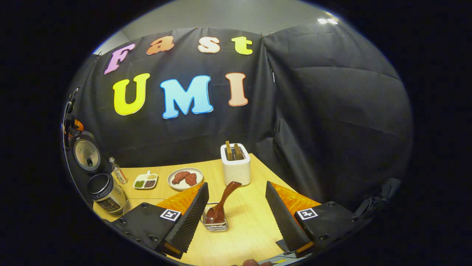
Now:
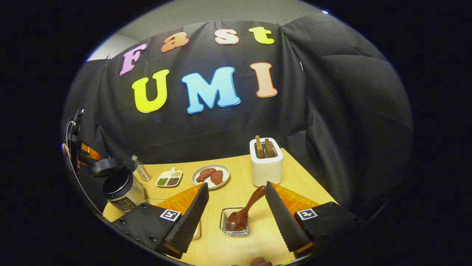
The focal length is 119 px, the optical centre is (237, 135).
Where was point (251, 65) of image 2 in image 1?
[226, 75]
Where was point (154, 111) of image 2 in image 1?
[131, 114]
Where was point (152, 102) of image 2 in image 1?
[130, 105]
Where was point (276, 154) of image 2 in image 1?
[244, 157]
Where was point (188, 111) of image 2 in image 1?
[164, 116]
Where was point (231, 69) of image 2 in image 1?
[208, 78]
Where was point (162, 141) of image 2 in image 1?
[137, 145]
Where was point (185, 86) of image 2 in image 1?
[163, 91]
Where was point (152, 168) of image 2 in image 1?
[127, 171]
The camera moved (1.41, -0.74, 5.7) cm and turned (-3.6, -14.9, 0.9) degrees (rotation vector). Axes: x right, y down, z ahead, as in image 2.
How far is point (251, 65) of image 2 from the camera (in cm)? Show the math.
Match in image 1: (226, 75)
Lens distortion: too large to triangulate
Depth by eye ≈ 72.1 cm
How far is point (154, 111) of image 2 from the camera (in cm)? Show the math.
Match in image 1: (131, 114)
Lens distortion: too large to triangulate
Depth by eye ≈ 66.5 cm
